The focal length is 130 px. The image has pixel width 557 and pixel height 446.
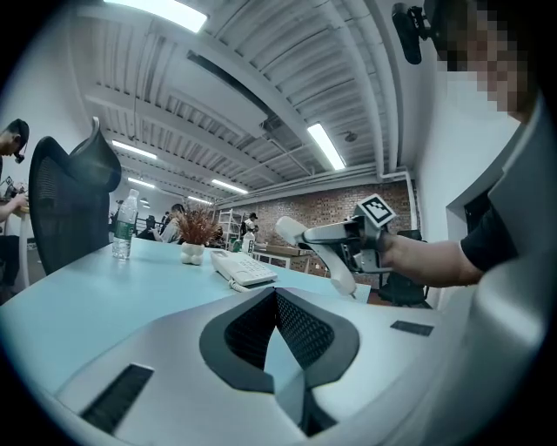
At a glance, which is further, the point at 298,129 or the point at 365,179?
the point at 365,179

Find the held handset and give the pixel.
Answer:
(338, 269)

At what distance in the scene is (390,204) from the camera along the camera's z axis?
2.439m

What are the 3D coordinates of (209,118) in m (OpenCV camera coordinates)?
(-1.326, -1.981, 1.963)

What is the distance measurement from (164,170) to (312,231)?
5.726 m

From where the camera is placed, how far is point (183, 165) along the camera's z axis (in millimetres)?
3227

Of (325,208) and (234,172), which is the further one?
(234,172)

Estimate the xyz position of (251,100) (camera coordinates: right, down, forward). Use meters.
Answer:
(-0.398, -1.824, 1.533)

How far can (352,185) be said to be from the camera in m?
2.886

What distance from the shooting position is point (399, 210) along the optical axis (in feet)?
7.554

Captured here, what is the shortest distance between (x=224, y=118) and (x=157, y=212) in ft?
15.293

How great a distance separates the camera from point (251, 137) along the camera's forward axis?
8.278 feet

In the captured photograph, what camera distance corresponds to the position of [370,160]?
2.735m

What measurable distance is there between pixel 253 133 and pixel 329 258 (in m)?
2.394

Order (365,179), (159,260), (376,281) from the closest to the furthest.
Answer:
(159,260) < (376,281) < (365,179)

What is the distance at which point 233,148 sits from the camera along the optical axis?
2.819 m

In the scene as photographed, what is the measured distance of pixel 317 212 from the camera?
11.766 ft

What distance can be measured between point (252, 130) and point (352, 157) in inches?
93.86
